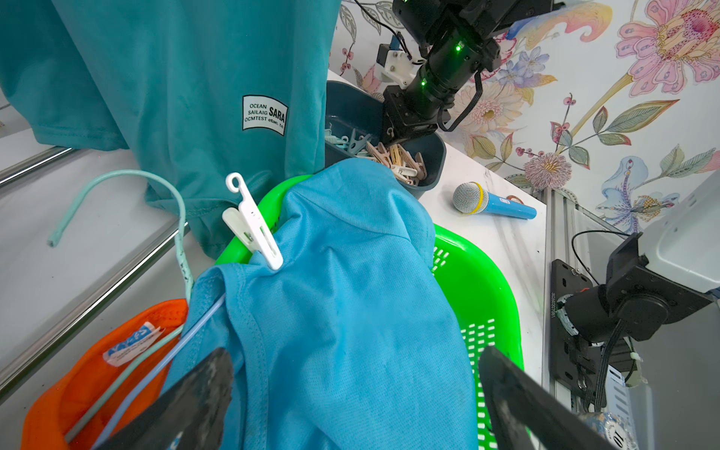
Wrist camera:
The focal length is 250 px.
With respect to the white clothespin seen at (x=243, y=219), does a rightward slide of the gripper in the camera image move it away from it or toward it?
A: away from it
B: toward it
A
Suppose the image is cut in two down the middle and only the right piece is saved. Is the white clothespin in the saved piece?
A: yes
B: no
B
